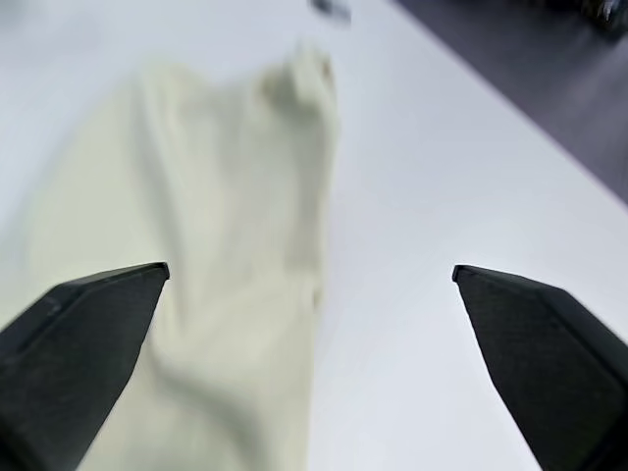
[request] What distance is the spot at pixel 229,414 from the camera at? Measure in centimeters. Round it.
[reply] about 15 cm
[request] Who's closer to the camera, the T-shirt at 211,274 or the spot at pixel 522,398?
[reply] the spot at pixel 522,398
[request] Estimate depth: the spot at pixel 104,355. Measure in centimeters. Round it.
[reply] about 7 cm
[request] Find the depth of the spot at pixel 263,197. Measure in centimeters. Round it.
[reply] about 23 cm
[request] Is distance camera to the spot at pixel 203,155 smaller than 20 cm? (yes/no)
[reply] no
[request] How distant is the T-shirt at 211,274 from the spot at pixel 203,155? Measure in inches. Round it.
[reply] about 4 in
